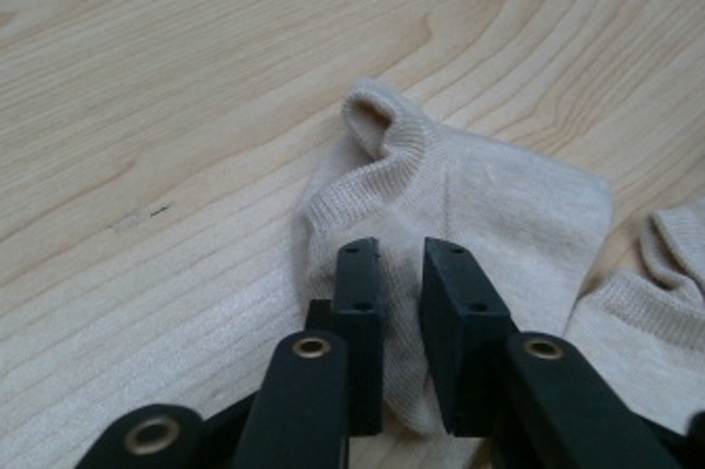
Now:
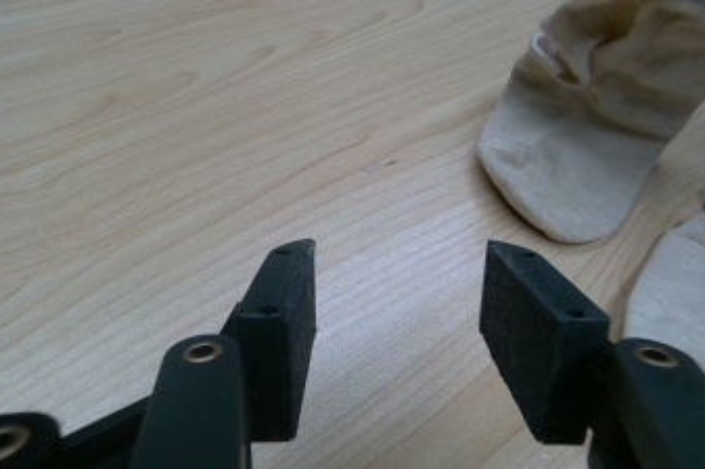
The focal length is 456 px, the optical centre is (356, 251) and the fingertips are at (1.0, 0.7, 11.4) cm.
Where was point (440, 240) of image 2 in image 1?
[217, 352]
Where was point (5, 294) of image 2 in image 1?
out of view
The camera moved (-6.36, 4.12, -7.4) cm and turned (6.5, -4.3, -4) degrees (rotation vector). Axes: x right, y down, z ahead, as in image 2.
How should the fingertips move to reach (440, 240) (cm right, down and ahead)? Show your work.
In image 1: (217, 352)
Lens distortion: small
With the camera's turn undone = (217, 352) rotated by (-6.5, 4.3, 4) degrees = (241, 396)
Shift in x = 241 − 440 = -199 px
Pixels from centre = 241 − 356 = -115 px
Depth = (focal length × move right − pixels from centre × move ahead) ÷ shift = (456 × (-6.36) − (-115) × (-7.4)) ÷ (-199) = (-2900.16 − 851) ÷ (-199) = -3751.16 ÷ (-199) = 18.9 cm
Right of the camera = (x − centre x) × depth ÷ focal length = (440 − 356) × 18.9 ÷ 456 = 3.5 cm
Down from the camera = (y − centre y) × depth ÷ focal length = (240 − 251) × 18.9 ÷ 456 = -0.5 cm
From the fingertips = (right, down, depth) − fingertips = (3.5, -0.5, 18.9) − (1.0, 0.7, 11.4) = (2.5, -1.2, 7.5) cm
Between the fingers? no
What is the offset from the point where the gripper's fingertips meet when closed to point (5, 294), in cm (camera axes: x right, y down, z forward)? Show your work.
In image 1: out of view, so can't triangulate
Depth by eye ≈ 16.0 cm
Right of the camera ≈ -12.5 cm
Down from the camera ≈ 1.5 cm
From the fingertips = (right, down, depth) − fingertips = (-12.5, 1.5, 16.0) − (1.0, 0.7, 11.4) = (-13.5, 0.8, 4.6) cm
Between the fingers? no
